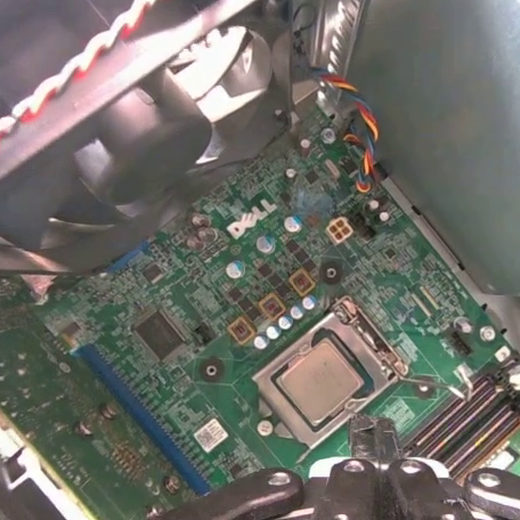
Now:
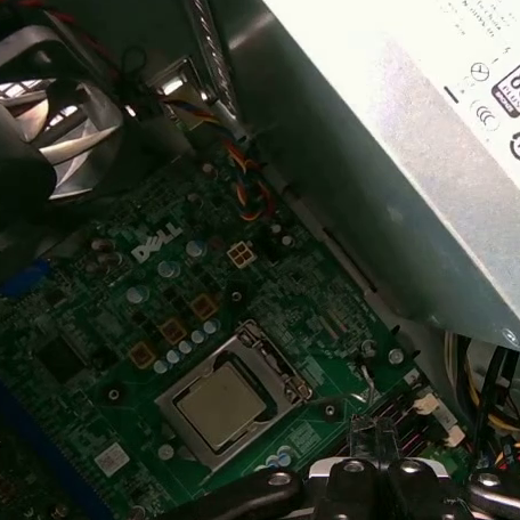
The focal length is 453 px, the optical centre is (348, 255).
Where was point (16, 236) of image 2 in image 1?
[145, 204]
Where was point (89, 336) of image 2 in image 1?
[186, 312]
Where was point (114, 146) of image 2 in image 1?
[249, 112]
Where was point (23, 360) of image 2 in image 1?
[122, 336]
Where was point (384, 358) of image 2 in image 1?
[476, 335]
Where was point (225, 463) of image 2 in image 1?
[322, 440]
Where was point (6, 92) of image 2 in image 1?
[158, 55]
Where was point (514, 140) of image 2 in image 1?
out of view
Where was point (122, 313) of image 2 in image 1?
[218, 288]
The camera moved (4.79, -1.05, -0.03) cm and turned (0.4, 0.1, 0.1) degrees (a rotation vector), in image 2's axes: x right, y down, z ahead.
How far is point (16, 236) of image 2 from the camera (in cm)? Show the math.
Same point in image 1: (145, 204)
Lens distortion: small
With the camera's turn undone = (145, 204) rotated by (-0.4, -0.1, -0.1) degrees = (144, 208)
Disparity in x = 144 − 16 = 128 px
Pixels from centre = 144 − 348 = -204 px
Depth = (focal length × move right − pixels from centre × move ahead) / disparity = (453 × 4.79 − (-204) × (-0.03)) / 128 = (2169.87 − 6.12) / 128 = 2163.75 / 128 = 16.9 cm
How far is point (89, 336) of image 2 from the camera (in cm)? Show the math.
Same point in image 1: (186, 312)
Lens distortion: small
With the camera's turn undone = (186, 312) rotated by (-0.4, -0.1, -0.1) degrees = (185, 316)
Disparity in x = 185 − 89 = 96 px
Pixels from centre = 185 − 348 = -163 px
Depth = (focal length × move right − pixels from centre × move ahead) / disparity = (453 × 4.79 − (-163) × (-0.03)) / 96 = (2169.87 − 4.89) / 96 = 2164.98 / 96 = 22.6 cm
